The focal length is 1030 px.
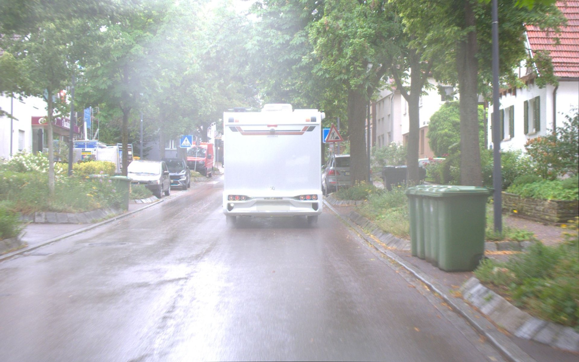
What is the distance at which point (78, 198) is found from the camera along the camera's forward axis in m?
25.6

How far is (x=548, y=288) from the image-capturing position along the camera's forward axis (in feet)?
29.3

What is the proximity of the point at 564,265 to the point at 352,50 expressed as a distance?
17.5m

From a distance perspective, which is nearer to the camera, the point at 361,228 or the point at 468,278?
the point at 468,278

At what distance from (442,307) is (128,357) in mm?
3846

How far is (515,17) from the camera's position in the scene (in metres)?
17.3

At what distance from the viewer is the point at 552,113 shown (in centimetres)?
3811

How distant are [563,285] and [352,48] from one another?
22272 millimetres

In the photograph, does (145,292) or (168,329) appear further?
(145,292)

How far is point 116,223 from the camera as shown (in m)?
25.6

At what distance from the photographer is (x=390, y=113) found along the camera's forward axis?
7205cm

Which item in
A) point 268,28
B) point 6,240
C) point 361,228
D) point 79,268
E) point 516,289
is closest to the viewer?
point 516,289

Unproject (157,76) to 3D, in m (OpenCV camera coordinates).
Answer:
(-4.71, -3.61, 37.39)

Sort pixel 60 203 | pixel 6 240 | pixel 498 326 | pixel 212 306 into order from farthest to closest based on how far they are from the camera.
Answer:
pixel 60 203 > pixel 6 240 > pixel 212 306 > pixel 498 326

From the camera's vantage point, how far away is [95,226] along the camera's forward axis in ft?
78.2

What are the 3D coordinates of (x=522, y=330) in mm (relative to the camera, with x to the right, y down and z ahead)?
(1917, 1239, 8437)

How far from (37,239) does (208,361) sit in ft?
38.8

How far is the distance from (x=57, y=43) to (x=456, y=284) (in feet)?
51.5

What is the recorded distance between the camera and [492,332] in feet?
29.2

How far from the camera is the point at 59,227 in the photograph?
2290cm

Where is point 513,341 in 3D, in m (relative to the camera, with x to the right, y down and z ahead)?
(1.82, 1.31, 8.32)

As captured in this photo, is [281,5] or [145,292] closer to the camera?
[145,292]

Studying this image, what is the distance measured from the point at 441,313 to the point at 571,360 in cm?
245
